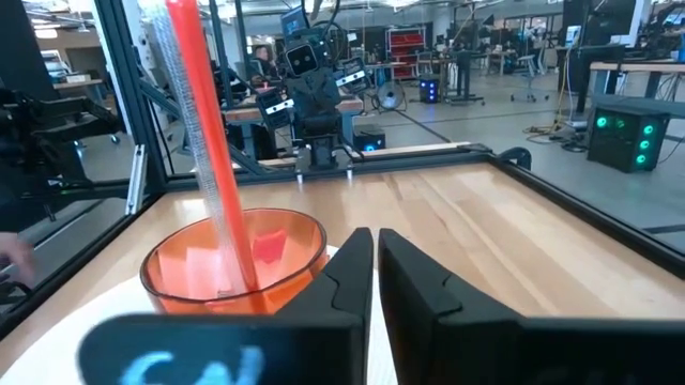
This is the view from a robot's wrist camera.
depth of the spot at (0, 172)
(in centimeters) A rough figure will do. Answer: 67 centimeters.
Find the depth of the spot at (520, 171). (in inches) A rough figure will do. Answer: Looks like 26 inches.
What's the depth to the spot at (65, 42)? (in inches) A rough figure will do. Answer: About 133 inches.
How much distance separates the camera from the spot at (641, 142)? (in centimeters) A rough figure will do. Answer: About 270 centimeters from the camera.
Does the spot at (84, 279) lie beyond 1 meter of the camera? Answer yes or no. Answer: no
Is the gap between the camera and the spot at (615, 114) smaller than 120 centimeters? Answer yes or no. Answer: no
